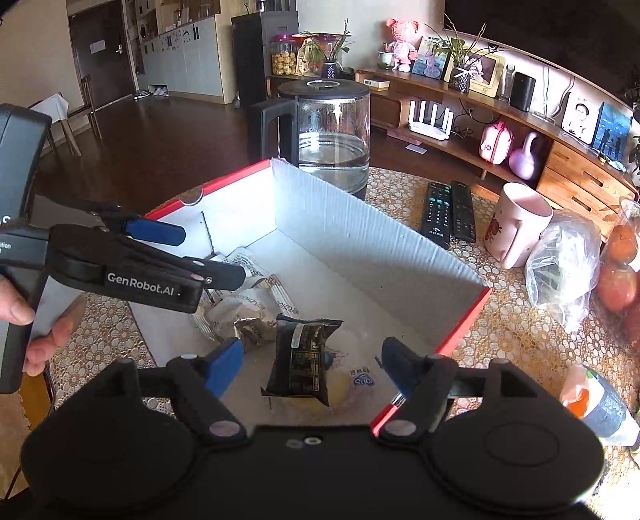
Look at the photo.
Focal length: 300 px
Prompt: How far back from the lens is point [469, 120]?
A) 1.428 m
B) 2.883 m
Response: A

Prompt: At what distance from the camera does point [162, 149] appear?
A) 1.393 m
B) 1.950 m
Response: B

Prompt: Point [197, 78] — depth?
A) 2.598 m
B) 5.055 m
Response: A

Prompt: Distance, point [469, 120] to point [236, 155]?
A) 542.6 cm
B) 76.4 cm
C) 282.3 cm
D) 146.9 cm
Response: D

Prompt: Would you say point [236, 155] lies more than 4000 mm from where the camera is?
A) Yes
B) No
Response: B

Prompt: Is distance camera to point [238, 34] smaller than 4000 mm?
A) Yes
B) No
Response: A

